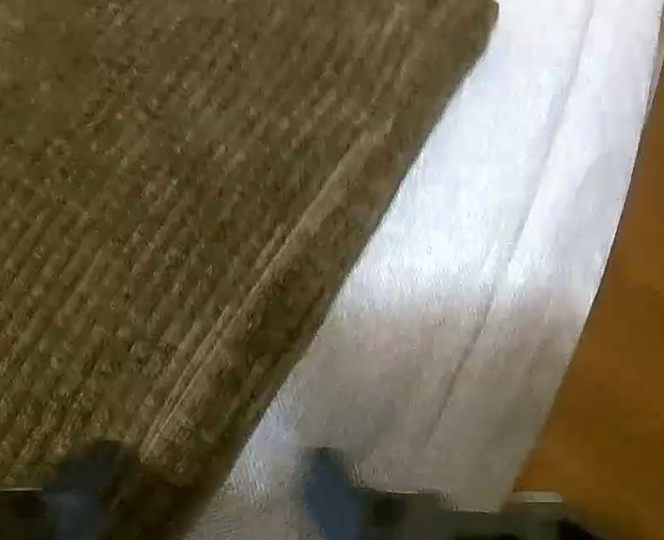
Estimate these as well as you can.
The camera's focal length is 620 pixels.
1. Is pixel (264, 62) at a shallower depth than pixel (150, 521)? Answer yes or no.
No
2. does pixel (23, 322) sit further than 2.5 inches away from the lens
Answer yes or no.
Yes
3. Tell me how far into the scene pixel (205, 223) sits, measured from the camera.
6.7 inches
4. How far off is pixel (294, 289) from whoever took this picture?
6.6 inches
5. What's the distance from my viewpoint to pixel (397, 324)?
6.7 inches
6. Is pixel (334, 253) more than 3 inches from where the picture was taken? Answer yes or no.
Yes
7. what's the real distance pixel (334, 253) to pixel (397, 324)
1.0 inches
